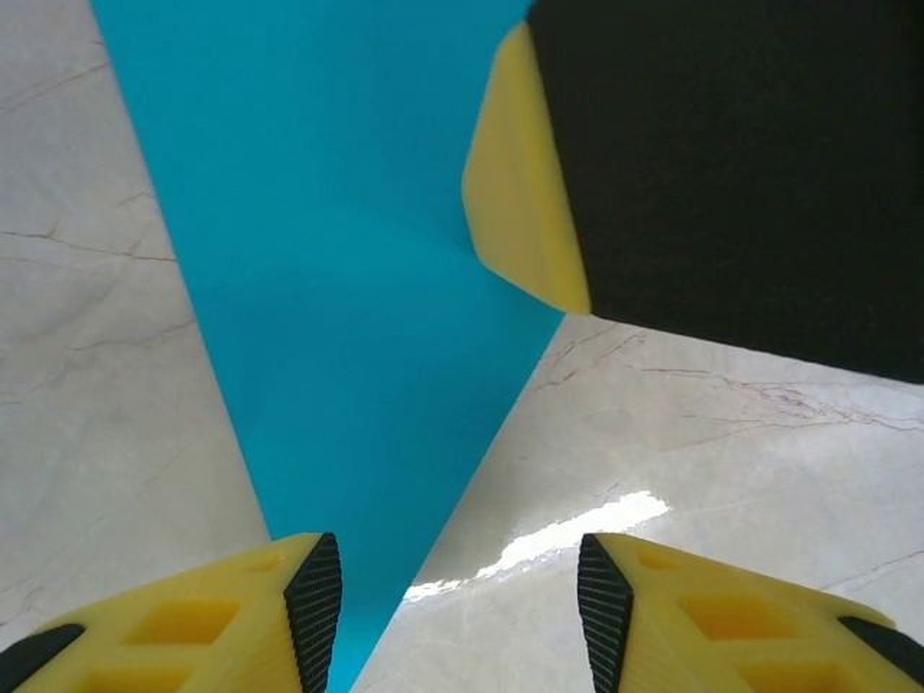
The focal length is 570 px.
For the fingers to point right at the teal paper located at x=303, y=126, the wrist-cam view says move up.
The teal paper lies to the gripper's left.
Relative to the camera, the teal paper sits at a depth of 117 mm.
